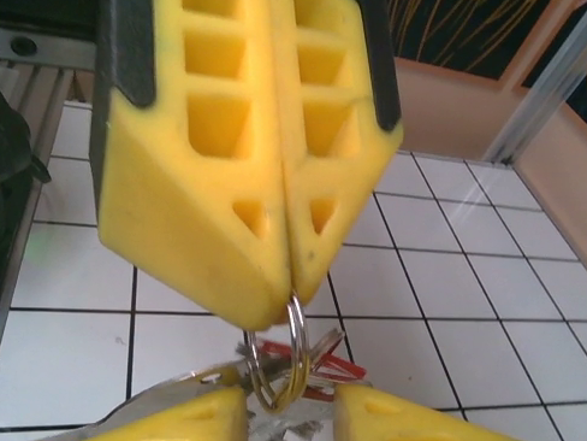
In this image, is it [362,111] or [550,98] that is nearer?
[362,111]

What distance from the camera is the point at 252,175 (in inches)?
2.82

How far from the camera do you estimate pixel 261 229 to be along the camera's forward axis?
7.2 cm

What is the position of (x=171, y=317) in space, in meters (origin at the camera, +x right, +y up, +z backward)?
(-0.109, -0.087, -0.420)

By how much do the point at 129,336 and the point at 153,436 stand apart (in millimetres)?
353

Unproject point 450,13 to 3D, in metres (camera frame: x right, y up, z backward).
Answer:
(0.221, 0.291, -0.681)

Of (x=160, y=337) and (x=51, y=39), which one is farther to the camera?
(x=160, y=337)

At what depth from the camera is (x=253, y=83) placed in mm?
76

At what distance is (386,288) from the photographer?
52.6 centimetres

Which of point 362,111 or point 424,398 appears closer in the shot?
point 362,111

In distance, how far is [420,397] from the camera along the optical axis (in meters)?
0.441

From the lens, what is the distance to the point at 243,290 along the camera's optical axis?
7.4cm

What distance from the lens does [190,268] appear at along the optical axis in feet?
0.253

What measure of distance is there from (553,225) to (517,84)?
24.0cm

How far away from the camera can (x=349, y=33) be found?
0.088 meters

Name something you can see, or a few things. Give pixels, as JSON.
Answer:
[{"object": "keyring", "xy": [280, 364]}]

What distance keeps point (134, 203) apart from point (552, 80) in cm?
85.4

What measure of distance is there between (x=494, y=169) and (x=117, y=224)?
80.6cm
